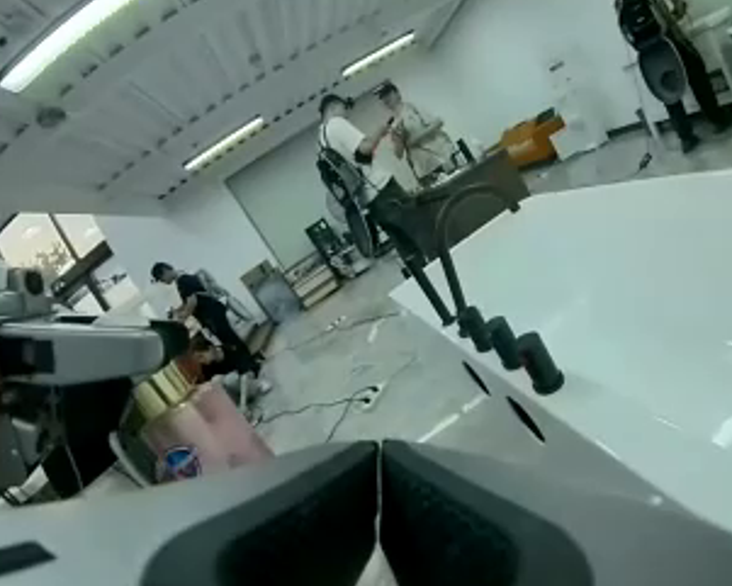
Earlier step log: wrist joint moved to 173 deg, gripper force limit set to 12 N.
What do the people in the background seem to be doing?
Working around a workshop or lab, exact task unclear
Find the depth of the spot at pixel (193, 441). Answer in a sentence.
The estimated depth of the spot at pixel (193, 441) from the camera is 20 cm.
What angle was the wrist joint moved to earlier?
173 deg
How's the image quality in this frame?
It's soft and low-res, with a tilted view and bright glare from the ceiling lights and windows.
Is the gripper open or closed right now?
Closed, or very nearly
